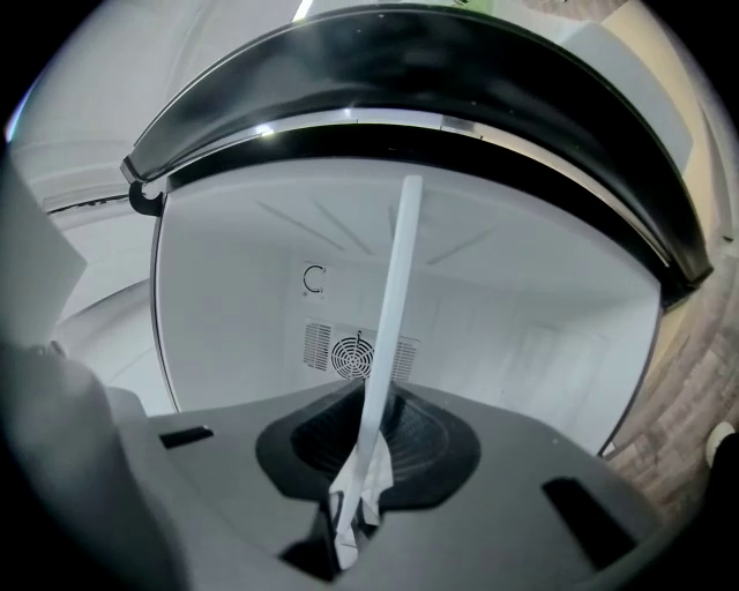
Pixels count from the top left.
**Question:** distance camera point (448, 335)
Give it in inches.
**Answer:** 10.5 in.

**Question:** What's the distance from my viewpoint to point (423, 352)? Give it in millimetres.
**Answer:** 276 mm.

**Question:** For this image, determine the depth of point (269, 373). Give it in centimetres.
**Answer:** 26.4 cm.

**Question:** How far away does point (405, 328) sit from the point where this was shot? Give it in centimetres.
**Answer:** 27.7 cm.

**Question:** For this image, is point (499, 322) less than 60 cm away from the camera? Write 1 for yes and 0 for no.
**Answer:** 1

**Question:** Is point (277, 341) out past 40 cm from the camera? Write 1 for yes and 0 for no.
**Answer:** 0

